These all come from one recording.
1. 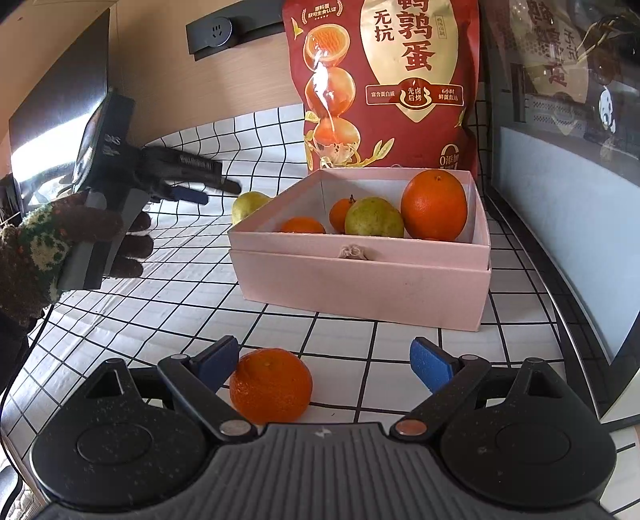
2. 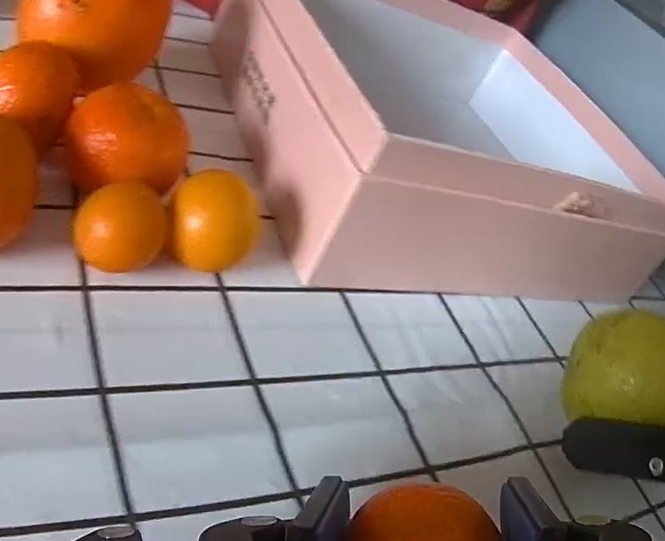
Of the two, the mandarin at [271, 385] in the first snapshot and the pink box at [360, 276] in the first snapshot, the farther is the pink box.
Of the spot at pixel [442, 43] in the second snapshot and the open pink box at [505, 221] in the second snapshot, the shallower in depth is the open pink box at [505, 221] in the second snapshot.
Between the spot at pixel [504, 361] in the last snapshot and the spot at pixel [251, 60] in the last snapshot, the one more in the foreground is the spot at pixel [504, 361] in the last snapshot.
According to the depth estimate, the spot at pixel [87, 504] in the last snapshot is 14.5 centimetres from the camera.
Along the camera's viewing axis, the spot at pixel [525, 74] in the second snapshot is 41.0 centimetres out.
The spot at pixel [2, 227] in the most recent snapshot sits 17.7 centimetres from the camera.
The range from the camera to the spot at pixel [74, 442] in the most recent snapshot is 15.7 centimetres.
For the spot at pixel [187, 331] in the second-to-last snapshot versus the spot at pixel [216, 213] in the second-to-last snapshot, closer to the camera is the spot at pixel [187, 331] in the second-to-last snapshot.
